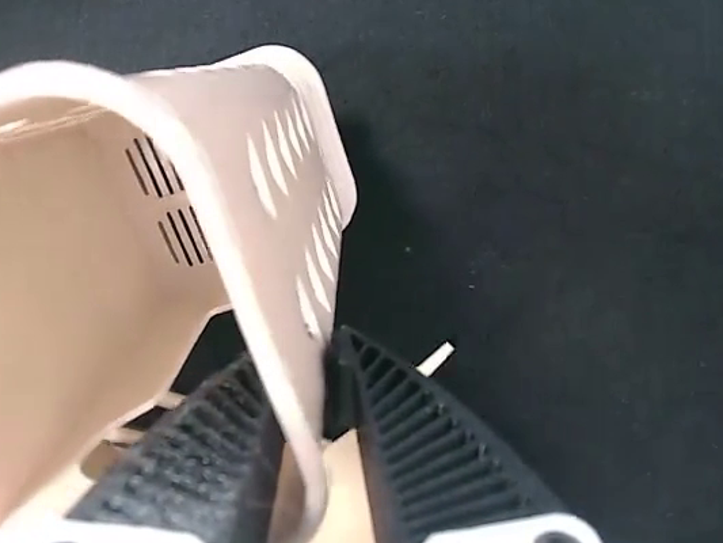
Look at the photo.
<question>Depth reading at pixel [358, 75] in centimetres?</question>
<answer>23.5 centimeters</answer>
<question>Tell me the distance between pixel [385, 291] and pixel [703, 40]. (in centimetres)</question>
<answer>14.6 centimeters</answer>
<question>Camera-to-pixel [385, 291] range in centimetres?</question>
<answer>23.2 centimeters</answer>
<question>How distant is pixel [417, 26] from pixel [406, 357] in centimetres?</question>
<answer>12.5 centimeters</answer>
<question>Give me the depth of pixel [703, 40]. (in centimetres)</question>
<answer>22.0 centimeters</answer>
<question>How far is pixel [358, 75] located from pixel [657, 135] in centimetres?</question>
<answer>11.1 centimeters</answer>
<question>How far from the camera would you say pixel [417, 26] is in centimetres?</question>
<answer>23.3 centimeters</answer>
